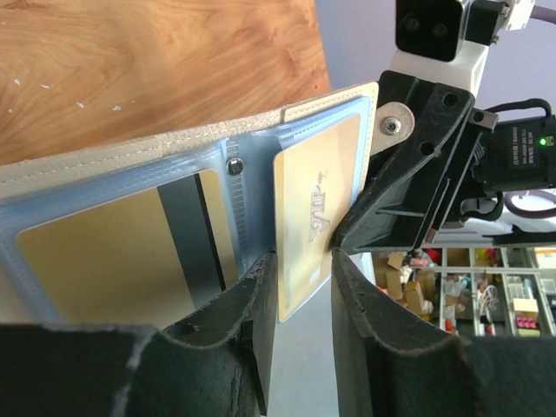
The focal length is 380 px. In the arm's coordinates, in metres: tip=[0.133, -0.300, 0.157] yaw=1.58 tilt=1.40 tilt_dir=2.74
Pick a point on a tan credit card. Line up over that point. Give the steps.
Tan credit card: pixel (319, 182)
Where the gripper would land: (54, 265)
Gap right in the image ≈ -0.003 m
Gap up in the image ≈ 0.030 m
Image right, in the arm's axes = (cos(yaw), sin(yaw)) = (cos(1.58), sin(1.58)) = (-0.009, 1.000)
Image up, in the arm's axes = (-sin(yaw), cos(yaw)) = (-1.000, -0.009)
Move = gap right × image right + gap up × image up = -0.003 × (-0.009, 1.000) + 0.030 × (-1.000, -0.009) = (-0.030, -0.003) m
Goal = tip + move = (0.133, -0.300) + (-0.030, -0.003) = (0.103, -0.303) m
Distance to move = √((-0.030)² + (-0.003)²) = 0.030 m
Already lined up (within 0.02 m)? 0.030 ≥ 0.02, so no
